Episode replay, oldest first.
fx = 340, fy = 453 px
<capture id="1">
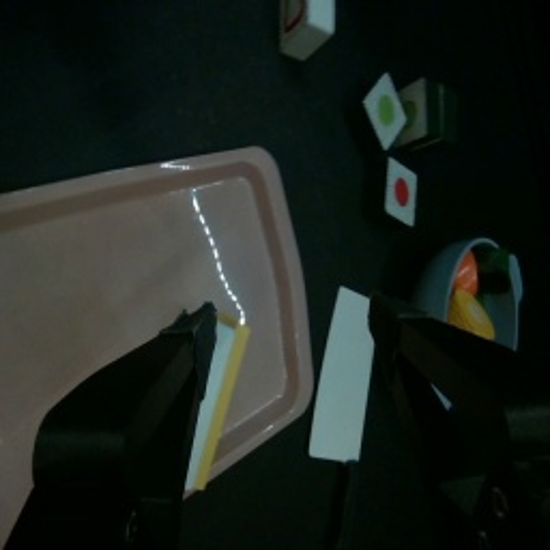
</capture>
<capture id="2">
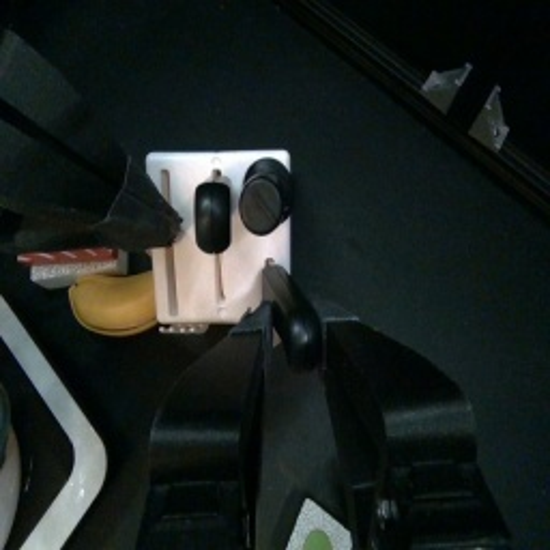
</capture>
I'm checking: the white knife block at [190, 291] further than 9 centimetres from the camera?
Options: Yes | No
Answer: Yes
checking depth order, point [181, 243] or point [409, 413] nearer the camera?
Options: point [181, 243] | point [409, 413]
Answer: point [409, 413]
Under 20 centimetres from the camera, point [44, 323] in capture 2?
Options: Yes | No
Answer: No
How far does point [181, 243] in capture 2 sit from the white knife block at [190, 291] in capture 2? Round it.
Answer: 2 centimetres
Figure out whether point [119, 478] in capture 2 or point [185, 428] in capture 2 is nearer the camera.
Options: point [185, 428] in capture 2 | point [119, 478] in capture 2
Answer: point [185, 428] in capture 2
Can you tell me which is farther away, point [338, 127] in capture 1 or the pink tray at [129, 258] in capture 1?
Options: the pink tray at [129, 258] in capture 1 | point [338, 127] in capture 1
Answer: point [338, 127] in capture 1
